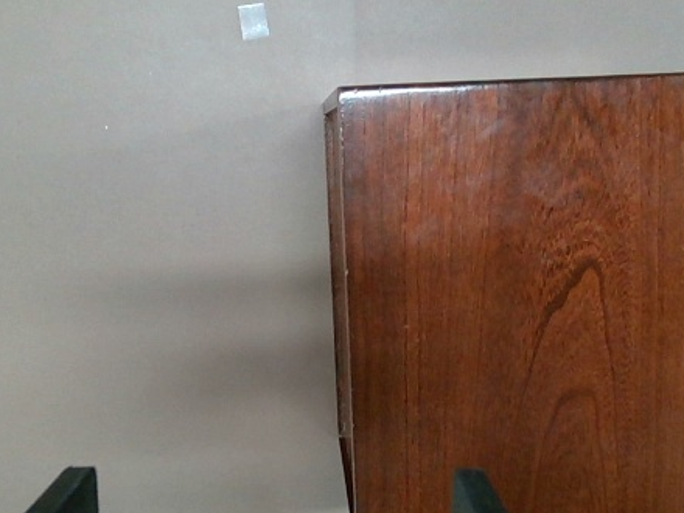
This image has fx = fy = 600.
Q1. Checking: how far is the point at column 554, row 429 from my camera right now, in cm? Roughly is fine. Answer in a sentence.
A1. The distance between the lens and the point at column 554, row 429 is 41 cm.

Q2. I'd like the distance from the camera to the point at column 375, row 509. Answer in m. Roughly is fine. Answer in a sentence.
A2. The distance from the camera to the point at column 375, row 509 is 0.41 m.

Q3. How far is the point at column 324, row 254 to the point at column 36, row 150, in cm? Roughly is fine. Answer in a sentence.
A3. Between the point at column 324, row 254 and the point at column 36, row 150, the distance is 29 cm.

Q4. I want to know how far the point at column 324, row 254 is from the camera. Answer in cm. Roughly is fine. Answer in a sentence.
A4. The range from the camera to the point at column 324, row 254 is 59 cm.

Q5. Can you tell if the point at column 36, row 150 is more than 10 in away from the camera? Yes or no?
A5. Yes

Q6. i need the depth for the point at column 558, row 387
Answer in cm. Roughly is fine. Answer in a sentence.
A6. In camera coordinates, the point at column 558, row 387 has a depth of 41 cm.

